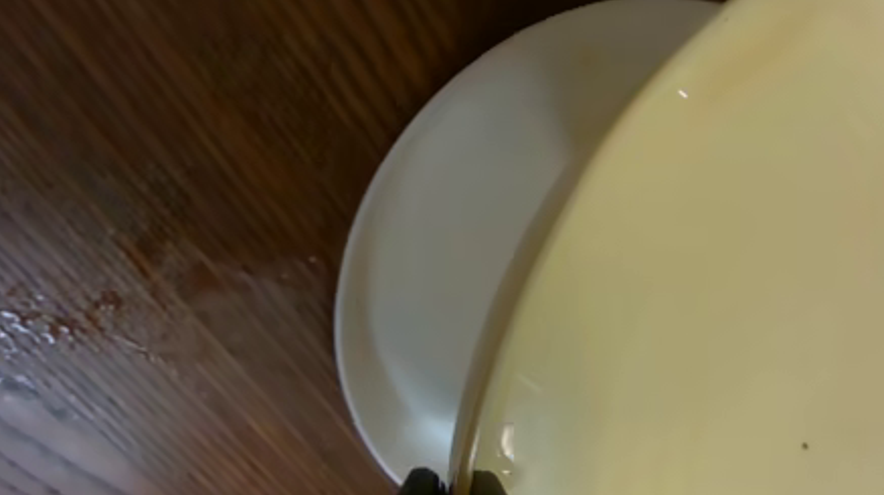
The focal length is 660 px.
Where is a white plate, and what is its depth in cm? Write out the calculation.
Location: (522, 114)
Endpoints: (354, 417), (597, 4)
Span in the image = sqrt((597 - 354)**2 + (417 - 4)**2) = 479 px
Physical span ~ 14.5 cm
Depth = focal length * physical span / span in the image = 660 * 14.5 / 479 = 20.0 cm
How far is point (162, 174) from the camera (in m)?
0.181
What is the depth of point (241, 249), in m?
0.194
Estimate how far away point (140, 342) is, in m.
0.195
